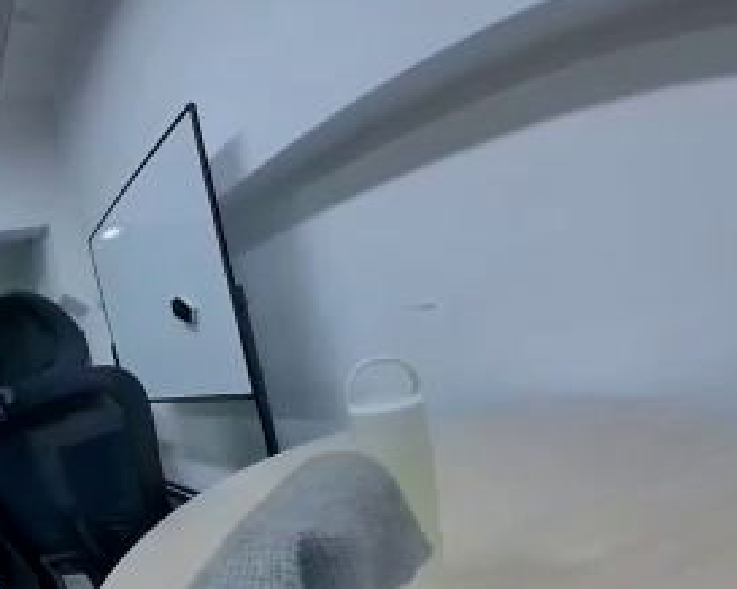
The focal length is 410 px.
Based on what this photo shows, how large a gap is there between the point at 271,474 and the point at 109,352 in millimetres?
2368

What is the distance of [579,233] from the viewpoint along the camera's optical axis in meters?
0.845

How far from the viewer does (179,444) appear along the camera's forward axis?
2163mm

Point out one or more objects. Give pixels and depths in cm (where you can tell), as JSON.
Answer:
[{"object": "round wooden table", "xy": [703, 552]}, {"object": "drink container", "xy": [398, 449], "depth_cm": 27.4}, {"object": "grey cloth", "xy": [298, 547], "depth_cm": 8.7}]

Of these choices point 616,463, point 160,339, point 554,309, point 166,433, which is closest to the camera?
point 616,463

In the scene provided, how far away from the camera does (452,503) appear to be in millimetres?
453

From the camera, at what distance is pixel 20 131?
2.441 m

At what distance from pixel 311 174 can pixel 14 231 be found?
8.142ft

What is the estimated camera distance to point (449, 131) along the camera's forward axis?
1.007m

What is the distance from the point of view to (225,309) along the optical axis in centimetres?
116.7

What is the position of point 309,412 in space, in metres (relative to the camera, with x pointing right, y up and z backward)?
(-0.207, -0.415, -1.409)

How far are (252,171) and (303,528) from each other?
1.274m

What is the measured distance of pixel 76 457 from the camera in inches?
20.80

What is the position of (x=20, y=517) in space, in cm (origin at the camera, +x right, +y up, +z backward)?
(-68.6, -39.8, -52.5)

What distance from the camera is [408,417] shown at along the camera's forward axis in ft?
0.911

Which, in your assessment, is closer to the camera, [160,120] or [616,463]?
[616,463]

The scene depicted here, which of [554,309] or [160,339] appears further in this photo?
[160,339]

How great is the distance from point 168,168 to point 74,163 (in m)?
1.853
